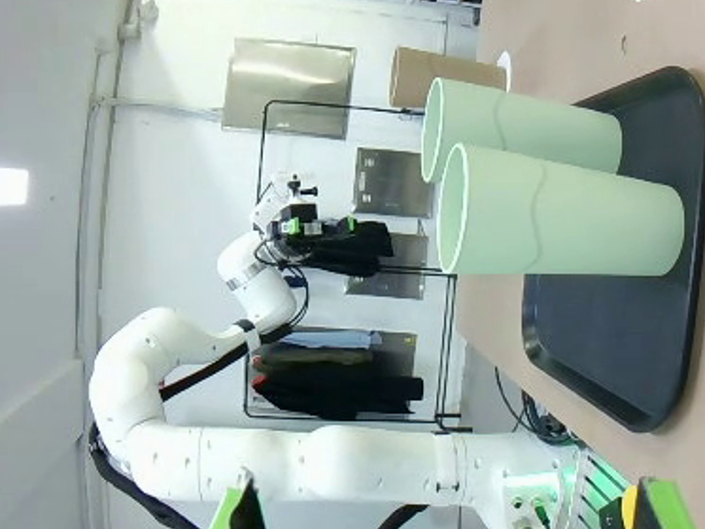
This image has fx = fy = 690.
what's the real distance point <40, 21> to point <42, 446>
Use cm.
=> 224.2 centimetres
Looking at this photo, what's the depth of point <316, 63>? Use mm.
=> 4375 millimetres
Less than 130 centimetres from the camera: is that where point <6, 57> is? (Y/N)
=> N
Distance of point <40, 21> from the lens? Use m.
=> 3.104 metres
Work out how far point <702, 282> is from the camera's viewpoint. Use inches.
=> 15.8 inches
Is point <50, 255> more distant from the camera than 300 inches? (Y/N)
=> N
